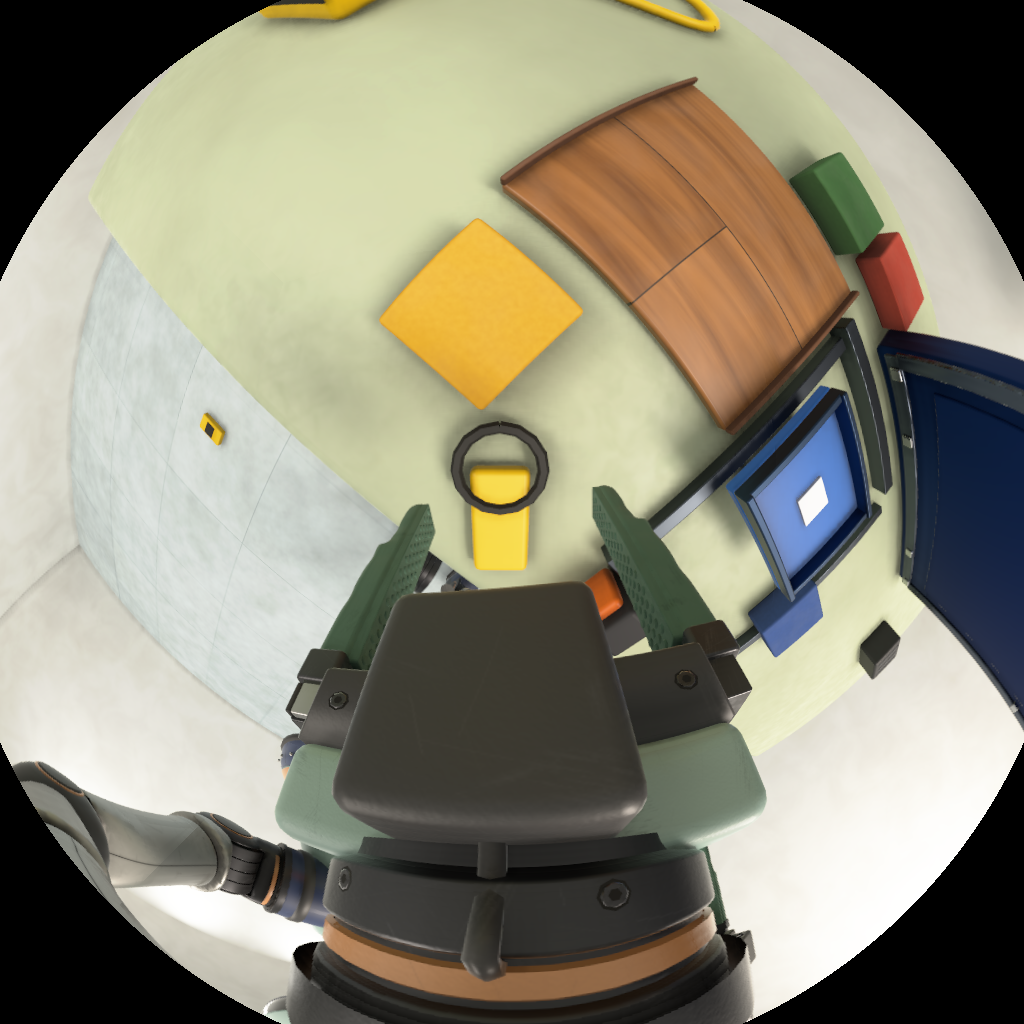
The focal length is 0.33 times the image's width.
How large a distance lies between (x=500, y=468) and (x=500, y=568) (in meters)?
0.10

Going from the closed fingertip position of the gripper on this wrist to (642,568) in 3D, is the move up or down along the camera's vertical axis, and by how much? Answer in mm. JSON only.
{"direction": "down", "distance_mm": 19}

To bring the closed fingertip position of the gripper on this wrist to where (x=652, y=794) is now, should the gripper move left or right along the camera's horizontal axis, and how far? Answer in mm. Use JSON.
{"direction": "right", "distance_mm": 20}

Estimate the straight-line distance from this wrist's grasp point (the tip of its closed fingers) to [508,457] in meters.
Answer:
0.12

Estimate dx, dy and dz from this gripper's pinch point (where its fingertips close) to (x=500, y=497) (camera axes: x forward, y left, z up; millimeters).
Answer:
(110, 9, 11)

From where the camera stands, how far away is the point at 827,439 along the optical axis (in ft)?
0.66

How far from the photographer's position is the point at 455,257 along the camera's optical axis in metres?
0.17

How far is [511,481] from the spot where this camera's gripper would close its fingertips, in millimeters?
107

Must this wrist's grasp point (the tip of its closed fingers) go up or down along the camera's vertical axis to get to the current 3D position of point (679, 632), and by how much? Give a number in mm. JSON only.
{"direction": "down", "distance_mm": 31}

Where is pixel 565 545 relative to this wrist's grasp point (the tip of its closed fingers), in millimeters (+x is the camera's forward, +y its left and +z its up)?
(152, -51, -33)

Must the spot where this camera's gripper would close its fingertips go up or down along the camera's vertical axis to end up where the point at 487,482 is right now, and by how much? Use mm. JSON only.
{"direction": "up", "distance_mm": 23}

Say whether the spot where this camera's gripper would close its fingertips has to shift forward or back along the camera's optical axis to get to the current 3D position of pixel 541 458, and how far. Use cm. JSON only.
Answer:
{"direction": "forward", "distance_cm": 9.1}

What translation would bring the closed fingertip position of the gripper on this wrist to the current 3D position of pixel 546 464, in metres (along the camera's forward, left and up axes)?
(0.094, -0.027, 0.036)

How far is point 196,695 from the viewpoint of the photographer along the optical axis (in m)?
1.72

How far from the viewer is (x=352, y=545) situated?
1186mm

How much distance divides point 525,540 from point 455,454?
0.10 meters

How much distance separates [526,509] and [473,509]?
45 mm

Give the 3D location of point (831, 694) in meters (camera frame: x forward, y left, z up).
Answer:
(0.573, -0.946, -0.540)

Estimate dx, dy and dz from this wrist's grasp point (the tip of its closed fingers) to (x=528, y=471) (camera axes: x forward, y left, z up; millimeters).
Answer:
(105, -14, 32)

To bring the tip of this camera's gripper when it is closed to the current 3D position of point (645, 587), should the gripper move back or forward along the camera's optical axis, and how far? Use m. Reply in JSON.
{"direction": "back", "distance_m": 0.074}
